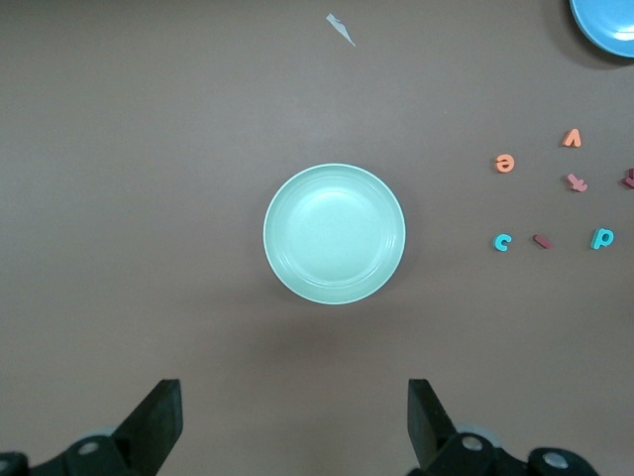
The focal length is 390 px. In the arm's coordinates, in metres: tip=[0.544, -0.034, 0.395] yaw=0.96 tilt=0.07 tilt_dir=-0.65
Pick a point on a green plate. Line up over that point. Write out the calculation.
Green plate: at (334, 232)
Where the gripper would land: (313, 242)
Offset right in the image ≈ 0.030 m
Offset up in the image ≈ 0.014 m
Image right, in the arm's axes = (cos(yaw), sin(yaw)) = (cos(0.96), sin(0.96)) = (0.574, 0.819)
Image up, in the arm's axes = (-sin(yaw), cos(yaw)) = (-0.819, 0.574)
Move = offset right × image right + offset up × image up = 0.030 × (0.574, 0.819) + 0.014 × (-0.819, 0.574) = (0.006, 0.033) m
Goal = tip + move = (0.544, -0.034) + (0.006, 0.033) = (0.550, -0.001) m
Length of the move = √(0.006² + 0.033²) = 0.034 m
Lined up already (within 0.02 m)? 0.034 ≥ 0.02, so no
